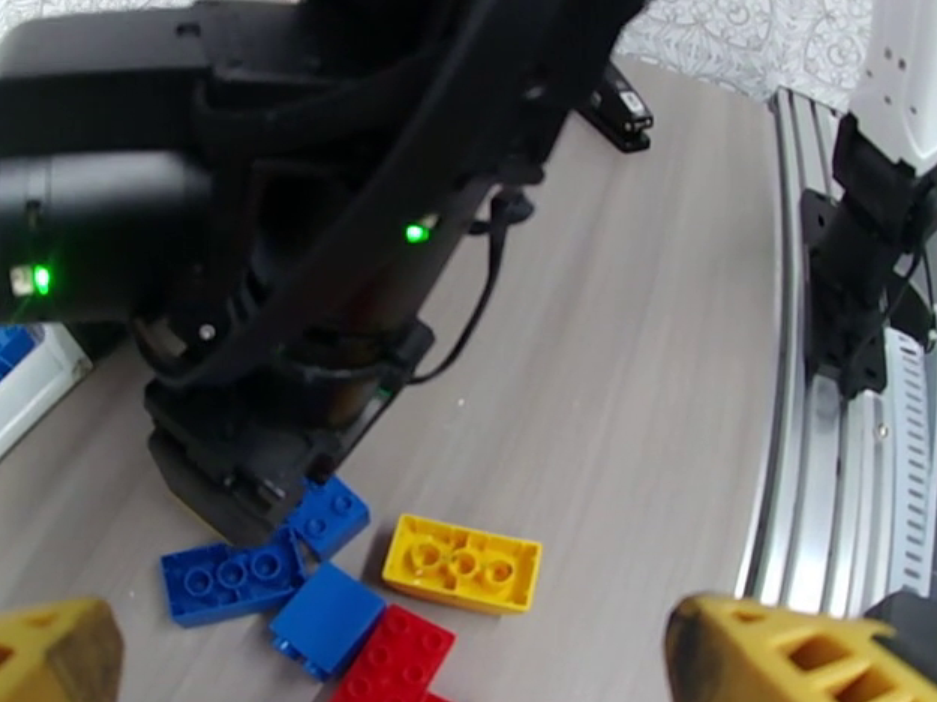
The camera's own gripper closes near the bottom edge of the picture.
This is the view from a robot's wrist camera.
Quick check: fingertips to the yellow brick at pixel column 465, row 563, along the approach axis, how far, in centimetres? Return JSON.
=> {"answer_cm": 12.9}
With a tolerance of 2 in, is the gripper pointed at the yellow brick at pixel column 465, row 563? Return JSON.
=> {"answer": false}
